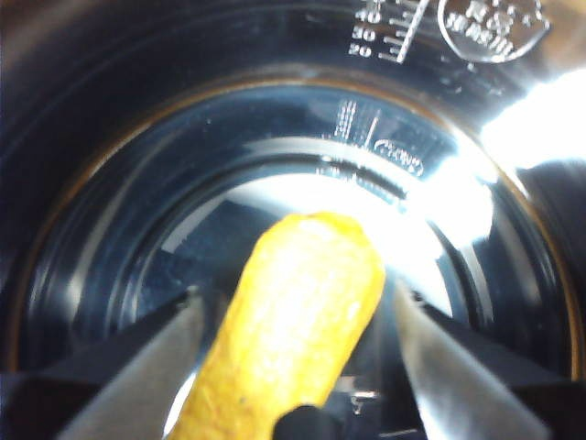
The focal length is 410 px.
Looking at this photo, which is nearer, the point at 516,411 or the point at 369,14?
the point at 516,411

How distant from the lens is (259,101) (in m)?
0.153

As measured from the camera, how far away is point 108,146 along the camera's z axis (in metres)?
0.140

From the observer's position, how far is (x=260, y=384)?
11.0 centimetres

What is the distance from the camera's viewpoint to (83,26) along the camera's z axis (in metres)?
0.108

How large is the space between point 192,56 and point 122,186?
53mm

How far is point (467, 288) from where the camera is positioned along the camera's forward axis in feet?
0.503

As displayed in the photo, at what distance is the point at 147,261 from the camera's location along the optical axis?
0.162 m

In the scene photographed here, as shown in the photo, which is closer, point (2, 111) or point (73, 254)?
point (2, 111)

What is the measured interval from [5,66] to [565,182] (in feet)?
0.517

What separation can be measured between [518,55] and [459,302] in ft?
0.282

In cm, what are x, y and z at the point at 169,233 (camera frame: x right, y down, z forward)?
(-5.2, 0.6, 16.4)

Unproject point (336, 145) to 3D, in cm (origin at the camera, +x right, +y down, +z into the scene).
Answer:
(1.5, -3.0, 16.7)

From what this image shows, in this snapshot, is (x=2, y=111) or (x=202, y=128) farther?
(x=202, y=128)

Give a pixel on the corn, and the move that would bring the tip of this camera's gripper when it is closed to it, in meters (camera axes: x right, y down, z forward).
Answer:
(293, 322), offset (-0.002, 0.002, -0.023)

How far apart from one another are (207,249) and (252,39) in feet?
0.258

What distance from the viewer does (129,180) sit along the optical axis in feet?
0.491

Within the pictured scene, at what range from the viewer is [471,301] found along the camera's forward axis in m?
0.152
